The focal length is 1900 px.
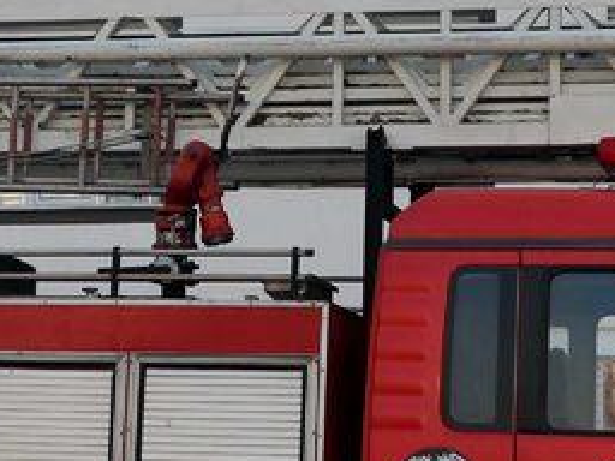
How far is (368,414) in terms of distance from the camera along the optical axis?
22.3 feet

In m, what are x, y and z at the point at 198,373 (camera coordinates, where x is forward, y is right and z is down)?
(7.13, -0.41, 0.53)

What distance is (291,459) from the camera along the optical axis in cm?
696

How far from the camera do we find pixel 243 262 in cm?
1556

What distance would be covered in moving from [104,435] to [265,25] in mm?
5795

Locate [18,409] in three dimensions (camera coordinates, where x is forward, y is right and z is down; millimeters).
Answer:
(7289, -1105, 682)

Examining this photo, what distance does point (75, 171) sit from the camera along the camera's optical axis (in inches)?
317

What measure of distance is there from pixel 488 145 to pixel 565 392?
129cm

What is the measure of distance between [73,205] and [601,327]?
9.32 metres

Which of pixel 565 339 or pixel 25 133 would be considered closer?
pixel 565 339

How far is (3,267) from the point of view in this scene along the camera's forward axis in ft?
26.0

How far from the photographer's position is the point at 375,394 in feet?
22.3

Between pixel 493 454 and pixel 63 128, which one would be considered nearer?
pixel 493 454

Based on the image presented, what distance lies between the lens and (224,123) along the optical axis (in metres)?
7.78

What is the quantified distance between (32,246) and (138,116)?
768cm

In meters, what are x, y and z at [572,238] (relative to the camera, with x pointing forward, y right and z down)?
(6.78, 0.95, 0.03)

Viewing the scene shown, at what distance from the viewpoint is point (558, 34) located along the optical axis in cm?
737

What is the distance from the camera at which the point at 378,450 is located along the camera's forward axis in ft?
22.2

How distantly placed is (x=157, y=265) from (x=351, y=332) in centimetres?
116

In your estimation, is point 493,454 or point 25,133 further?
point 25,133

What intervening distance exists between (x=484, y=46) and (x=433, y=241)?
3.04ft
